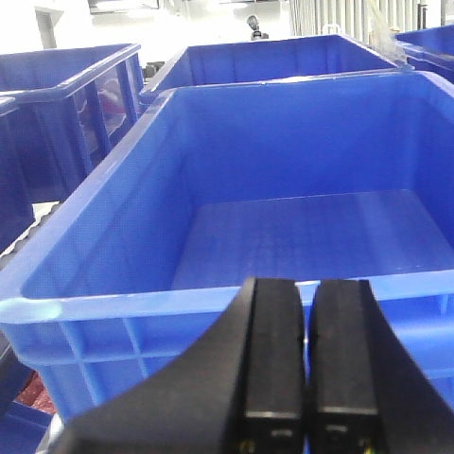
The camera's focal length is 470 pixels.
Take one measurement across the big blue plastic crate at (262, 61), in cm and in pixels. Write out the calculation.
Actual size ≈ 34.3 cm
Opposite edges: (152, 78), (365, 46)
Apparent size = √((365 − 152)² + (78 − 46)²) = 215 px
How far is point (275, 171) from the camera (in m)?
0.622
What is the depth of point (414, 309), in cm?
20.7
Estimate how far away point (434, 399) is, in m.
0.076
